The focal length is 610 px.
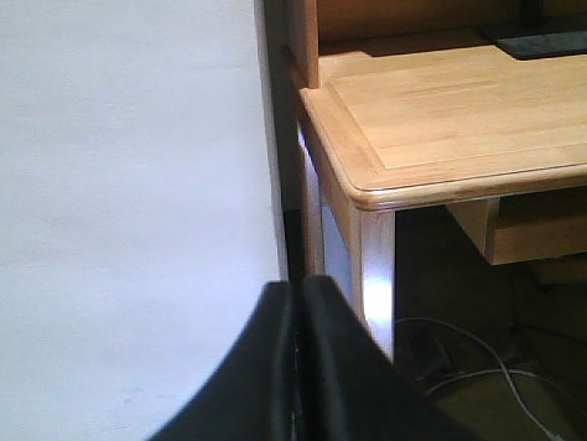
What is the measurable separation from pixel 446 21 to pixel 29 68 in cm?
65.4

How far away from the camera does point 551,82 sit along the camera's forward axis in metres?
0.775

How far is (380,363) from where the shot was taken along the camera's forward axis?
0.089 meters

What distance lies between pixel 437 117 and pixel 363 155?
0.129m

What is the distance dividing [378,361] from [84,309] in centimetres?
90.6

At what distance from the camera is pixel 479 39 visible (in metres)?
0.959

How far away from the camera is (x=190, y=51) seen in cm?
76.3

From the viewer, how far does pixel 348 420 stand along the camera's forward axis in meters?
0.074

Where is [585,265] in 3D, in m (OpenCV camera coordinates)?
(0.704, 0.108, 1.507)

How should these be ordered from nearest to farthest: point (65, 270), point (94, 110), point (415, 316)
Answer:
point (94, 110)
point (65, 270)
point (415, 316)

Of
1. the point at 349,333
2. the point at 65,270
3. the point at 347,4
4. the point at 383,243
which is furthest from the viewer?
the point at 347,4

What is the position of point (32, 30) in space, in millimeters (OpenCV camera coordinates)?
(-312, -227, 723)

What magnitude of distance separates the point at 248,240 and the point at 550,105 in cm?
45.0

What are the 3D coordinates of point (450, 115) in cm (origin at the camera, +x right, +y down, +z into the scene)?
(18.2, -12.1, 70.6)

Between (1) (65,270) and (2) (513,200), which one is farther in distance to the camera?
(1) (65,270)

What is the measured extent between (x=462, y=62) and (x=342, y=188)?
0.383 meters

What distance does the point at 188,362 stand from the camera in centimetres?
101.0

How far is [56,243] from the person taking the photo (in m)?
0.869

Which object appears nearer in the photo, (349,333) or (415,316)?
(349,333)

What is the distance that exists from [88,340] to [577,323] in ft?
3.516

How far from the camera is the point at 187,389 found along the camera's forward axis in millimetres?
1037

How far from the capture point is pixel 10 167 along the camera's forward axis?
805mm

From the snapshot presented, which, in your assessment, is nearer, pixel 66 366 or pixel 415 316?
pixel 66 366
